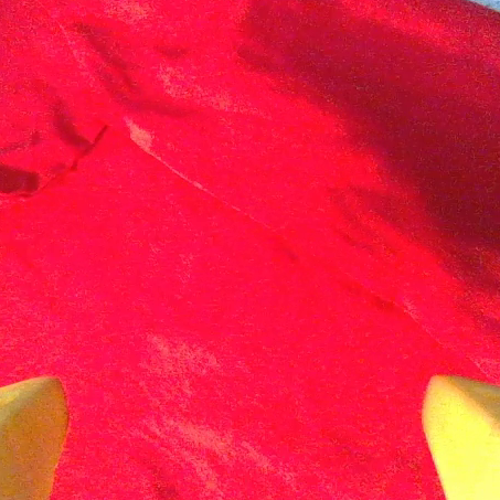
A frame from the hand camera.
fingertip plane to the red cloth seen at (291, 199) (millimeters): 76
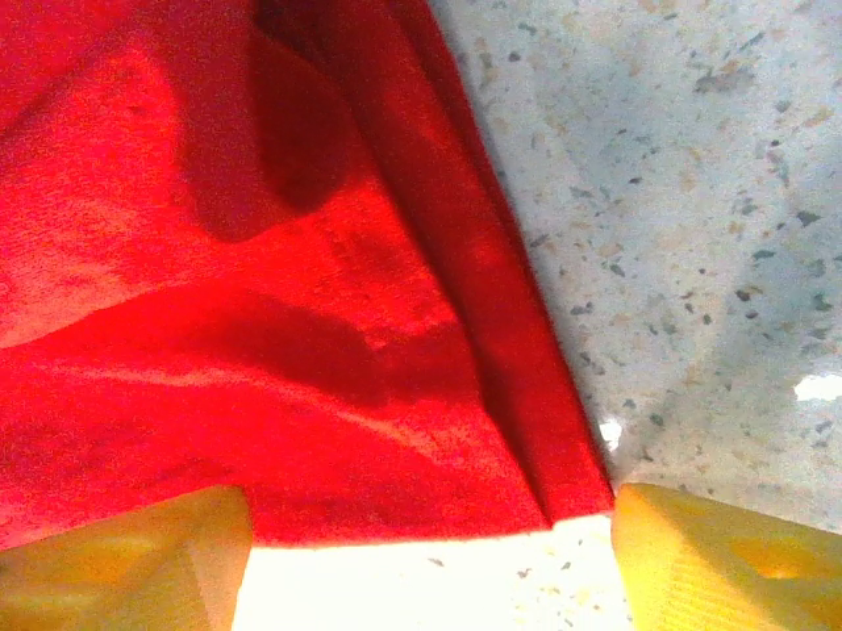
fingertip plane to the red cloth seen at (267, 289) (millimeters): 22
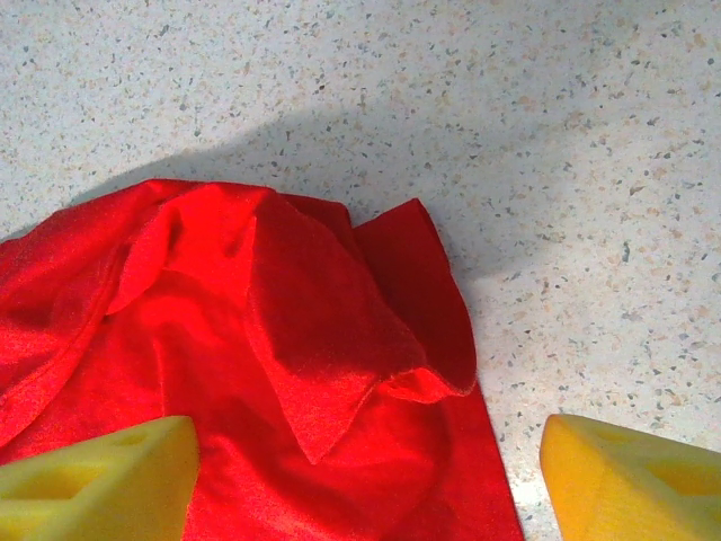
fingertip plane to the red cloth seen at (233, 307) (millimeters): 125
